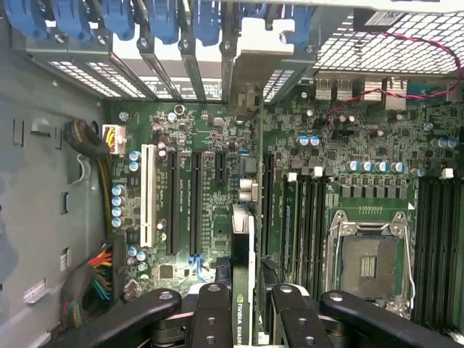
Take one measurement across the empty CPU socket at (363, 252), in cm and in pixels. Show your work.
Real size ≈ 7.5 cm
Edge pixels: (327, 252), (408, 254)
Apparent size = sqrt((408 - 327)^2 + (254 - 252)^2) = 81 px
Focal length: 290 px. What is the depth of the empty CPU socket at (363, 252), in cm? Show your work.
Distance = focal length * real size / apparent size = 290 * 7.5 / 81 = 26.9 cm
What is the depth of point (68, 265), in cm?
19.7
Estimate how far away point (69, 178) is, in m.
0.197
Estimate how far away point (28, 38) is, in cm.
13.7
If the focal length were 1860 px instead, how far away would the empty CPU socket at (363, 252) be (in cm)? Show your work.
Distance = focal length * real size / apparent size = 1860 * 7.5 / 81 = 172.2 cm
